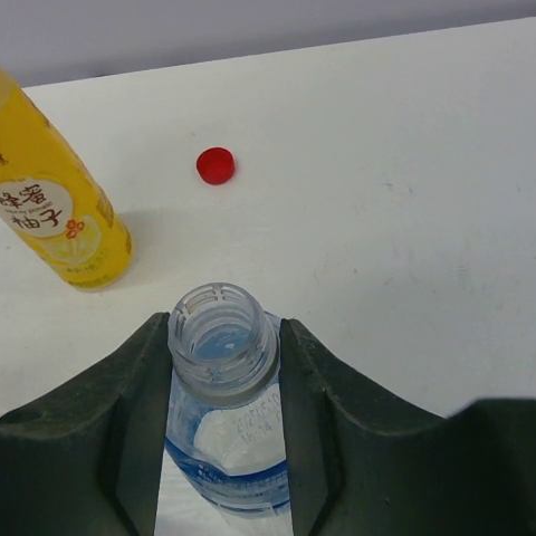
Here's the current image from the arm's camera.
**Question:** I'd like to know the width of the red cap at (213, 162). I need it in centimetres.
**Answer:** 3.3 cm or so.

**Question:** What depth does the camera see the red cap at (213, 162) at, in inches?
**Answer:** Approximately 16.4 in.

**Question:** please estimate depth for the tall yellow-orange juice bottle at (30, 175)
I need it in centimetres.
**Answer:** 27.6 cm.

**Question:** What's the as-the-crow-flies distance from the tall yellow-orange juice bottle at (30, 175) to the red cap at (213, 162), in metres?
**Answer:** The distance is about 0.175 m.

